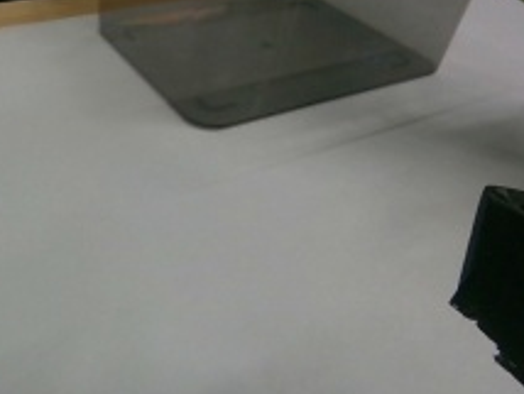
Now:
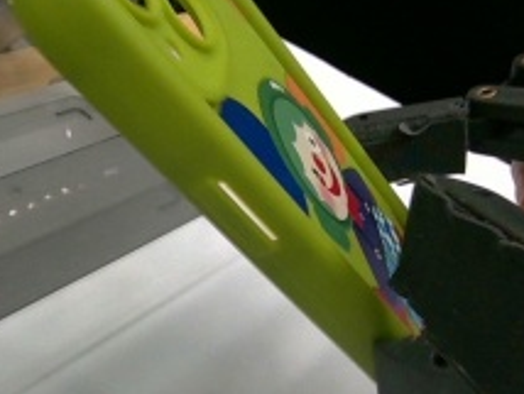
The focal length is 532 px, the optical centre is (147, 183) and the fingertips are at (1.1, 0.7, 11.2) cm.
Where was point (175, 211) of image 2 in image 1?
[407, 68]
